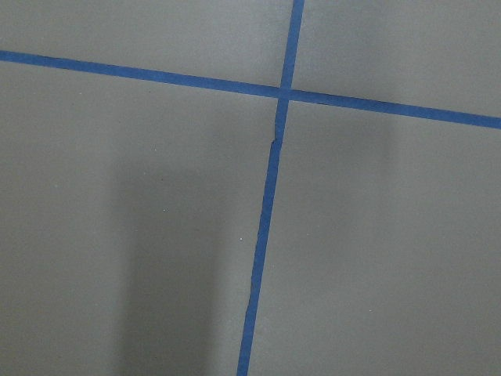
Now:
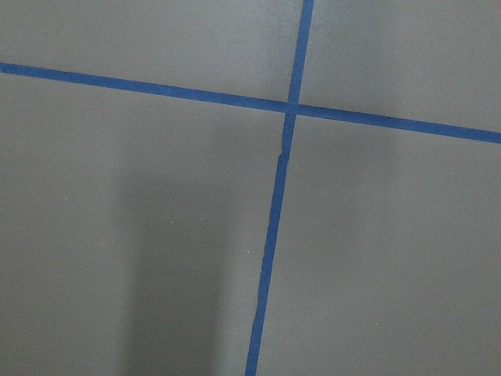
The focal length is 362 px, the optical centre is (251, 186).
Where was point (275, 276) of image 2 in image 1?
[268, 264]
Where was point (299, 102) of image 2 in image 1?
[292, 87]
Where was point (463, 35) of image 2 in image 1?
[458, 18]
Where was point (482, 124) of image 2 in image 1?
[477, 108]
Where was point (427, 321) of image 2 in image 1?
[421, 308]
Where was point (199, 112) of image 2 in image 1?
[190, 98]
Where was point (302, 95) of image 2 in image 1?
[295, 80]
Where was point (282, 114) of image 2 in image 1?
[275, 100]
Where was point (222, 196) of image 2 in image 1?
[215, 183]
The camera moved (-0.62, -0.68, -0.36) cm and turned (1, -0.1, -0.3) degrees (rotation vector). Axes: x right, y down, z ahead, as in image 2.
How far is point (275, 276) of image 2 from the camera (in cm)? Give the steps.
In image 1: (268, 264)
Lens distortion: small
Without the rotation = (268, 264) rotated by (-1, 0.1, 0.3) degrees = (268, 271)
Parallax in x = 268 − 275 = -7 px, too small to triangulate
Depth by eye ≈ 35.2 cm
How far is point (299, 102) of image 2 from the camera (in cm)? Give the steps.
In image 1: (292, 87)
Lens distortion: small
Without the rotation = (292, 87) rotated by (-1, 0.1, 0.3) degrees = (293, 94)
Parallax in y = 94 − 102 = -8 px, too small to triangulate
Depth by eye ≈ 34.8 cm
